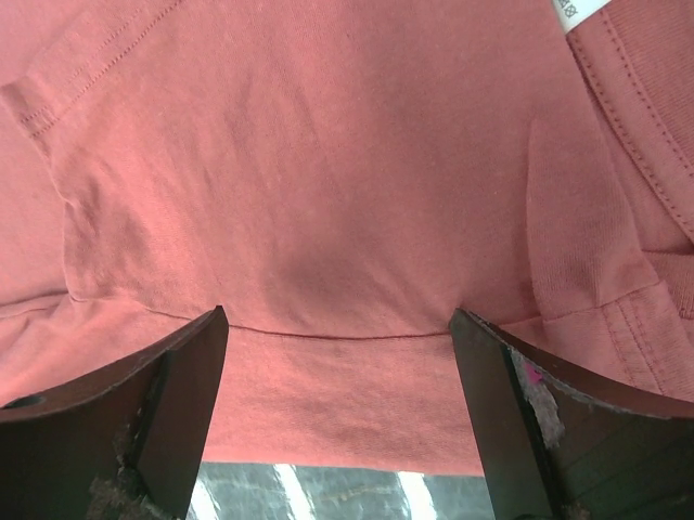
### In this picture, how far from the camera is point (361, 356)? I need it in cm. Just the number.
17.0

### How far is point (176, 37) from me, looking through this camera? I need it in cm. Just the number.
15.5

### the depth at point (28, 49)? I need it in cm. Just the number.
17.6

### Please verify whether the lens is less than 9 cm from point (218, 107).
no

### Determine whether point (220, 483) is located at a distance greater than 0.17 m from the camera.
yes

